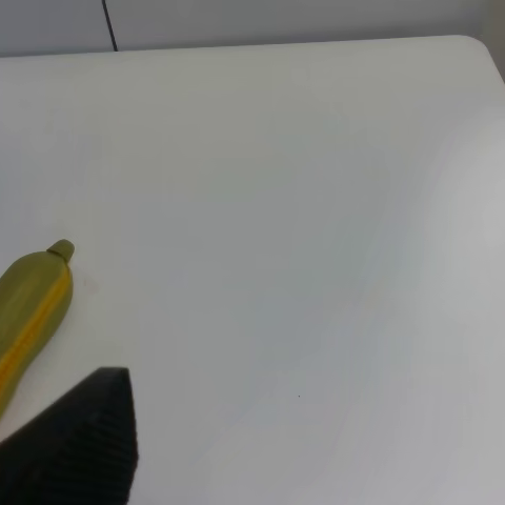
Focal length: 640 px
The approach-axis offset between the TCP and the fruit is 0.29 metres.
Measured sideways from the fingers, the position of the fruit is 0.19 metres to the left.
